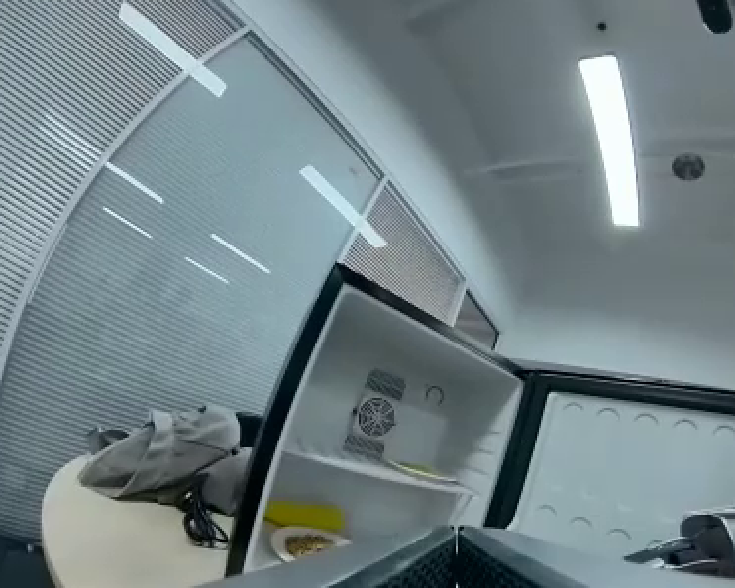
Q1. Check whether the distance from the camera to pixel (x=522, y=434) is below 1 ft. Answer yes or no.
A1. No

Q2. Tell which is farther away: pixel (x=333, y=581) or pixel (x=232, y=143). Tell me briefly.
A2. Looks like pixel (x=232, y=143).

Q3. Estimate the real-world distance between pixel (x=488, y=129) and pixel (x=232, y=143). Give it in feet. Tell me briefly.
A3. I'd say 6.4 ft.

